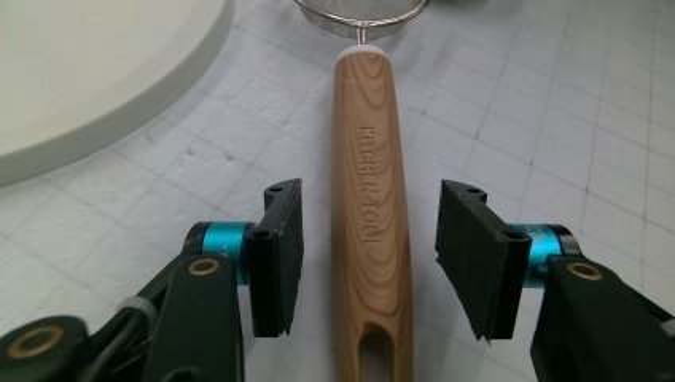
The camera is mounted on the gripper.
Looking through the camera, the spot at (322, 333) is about 10.0 cm away.
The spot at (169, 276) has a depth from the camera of 6.9 cm.
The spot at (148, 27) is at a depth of 13.8 cm.
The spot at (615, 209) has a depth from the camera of 13.5 cm.
